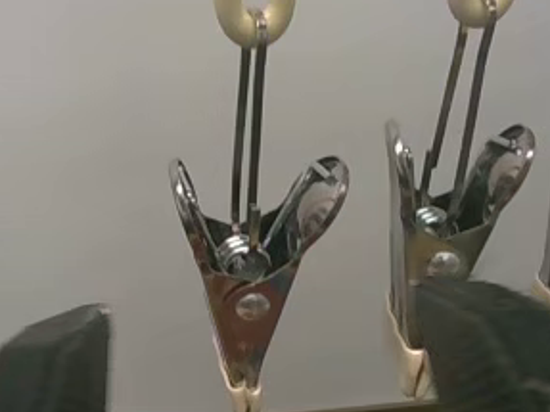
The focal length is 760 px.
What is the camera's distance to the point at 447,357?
0.305ft

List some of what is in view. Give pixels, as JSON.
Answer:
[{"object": "metal clips", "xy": [252, 282]}]

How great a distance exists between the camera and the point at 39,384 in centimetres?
7.7

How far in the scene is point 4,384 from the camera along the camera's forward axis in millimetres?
77

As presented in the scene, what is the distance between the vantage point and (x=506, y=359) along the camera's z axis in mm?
78
